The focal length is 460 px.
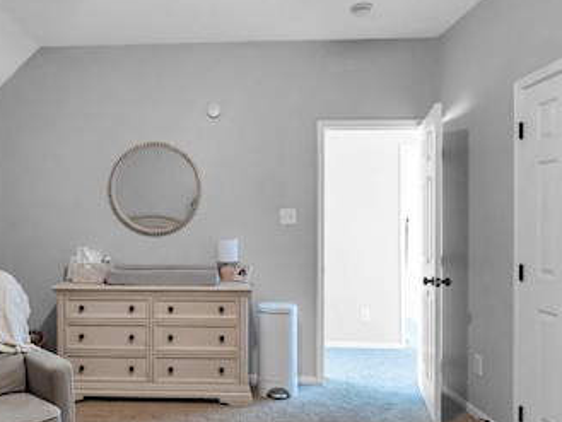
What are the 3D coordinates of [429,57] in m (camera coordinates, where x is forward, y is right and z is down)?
(3.80, 1.08, -1.14)

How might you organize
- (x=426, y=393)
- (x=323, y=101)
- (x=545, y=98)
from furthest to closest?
(x=323, y=101) > (x=426, y=393) > (x=545, y=98)

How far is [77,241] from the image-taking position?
350 cm

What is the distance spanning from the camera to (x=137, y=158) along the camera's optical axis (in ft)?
11.8

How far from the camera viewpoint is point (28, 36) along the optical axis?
3.35 meters

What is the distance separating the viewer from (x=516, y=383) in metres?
2.64

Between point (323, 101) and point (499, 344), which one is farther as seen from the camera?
point (323, 101)

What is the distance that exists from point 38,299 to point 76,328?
0.68 meters

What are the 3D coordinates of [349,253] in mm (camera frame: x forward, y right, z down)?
(5046, 697, 481)

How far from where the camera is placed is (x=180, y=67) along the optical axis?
3.67 meters

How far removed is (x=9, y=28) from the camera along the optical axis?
312cm

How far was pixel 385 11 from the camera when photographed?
10.8ft

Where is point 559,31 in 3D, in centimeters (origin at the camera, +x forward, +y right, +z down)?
(250, 130, -84)

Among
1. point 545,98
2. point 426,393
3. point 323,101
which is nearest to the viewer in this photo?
point 545,98

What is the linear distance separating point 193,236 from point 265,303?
77cm

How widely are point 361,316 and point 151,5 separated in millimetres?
3549

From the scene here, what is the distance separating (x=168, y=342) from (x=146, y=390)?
371mm

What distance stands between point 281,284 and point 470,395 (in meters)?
1.49

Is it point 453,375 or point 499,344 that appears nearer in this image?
point 499,344

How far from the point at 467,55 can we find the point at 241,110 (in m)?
1.58

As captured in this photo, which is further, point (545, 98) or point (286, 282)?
point (286, 282)

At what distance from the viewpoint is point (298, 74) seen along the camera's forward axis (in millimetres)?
3746

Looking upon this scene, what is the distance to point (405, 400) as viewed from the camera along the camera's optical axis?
329 centimetres
